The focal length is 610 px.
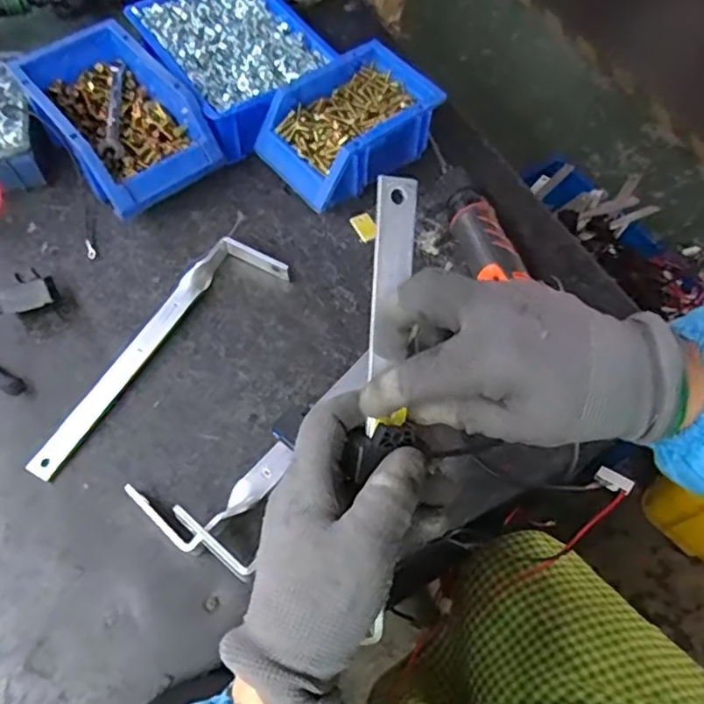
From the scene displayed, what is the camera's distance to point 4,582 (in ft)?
1.36

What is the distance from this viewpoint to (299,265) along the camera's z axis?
54.9 centimetres

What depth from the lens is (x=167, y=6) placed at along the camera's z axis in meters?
0.62

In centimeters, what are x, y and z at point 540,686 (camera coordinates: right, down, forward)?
(16.4, 29.2, 53.0)

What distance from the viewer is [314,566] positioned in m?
0.26

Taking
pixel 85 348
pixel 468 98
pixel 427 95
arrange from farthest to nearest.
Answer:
pixel 468 98 → pixel 427 95 → pixel 85 348

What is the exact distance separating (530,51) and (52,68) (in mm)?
1776

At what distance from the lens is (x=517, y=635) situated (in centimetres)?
57.4

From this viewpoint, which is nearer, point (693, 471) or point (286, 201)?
point (693, 471)

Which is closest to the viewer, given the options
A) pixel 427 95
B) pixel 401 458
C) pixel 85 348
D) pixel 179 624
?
pixel 401 458

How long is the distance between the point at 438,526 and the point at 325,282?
28.1cm

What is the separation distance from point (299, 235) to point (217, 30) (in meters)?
0.25

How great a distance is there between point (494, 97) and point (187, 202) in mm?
1621

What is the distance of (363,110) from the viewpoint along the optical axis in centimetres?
58.1

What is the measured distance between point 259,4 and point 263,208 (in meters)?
0.23

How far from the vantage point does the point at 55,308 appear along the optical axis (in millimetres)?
523

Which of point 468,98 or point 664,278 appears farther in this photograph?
point 468,98

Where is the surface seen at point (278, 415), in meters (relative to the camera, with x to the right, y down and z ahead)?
(-0.059, 0.050, 0.481)

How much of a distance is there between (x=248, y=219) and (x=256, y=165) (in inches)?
2.64

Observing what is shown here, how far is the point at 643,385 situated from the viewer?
28.0 cm

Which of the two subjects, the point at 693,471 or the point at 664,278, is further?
the point at 664,278

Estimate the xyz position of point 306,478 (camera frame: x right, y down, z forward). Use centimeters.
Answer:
(-2.2, 6.0, 28.7)

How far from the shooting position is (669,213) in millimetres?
1605
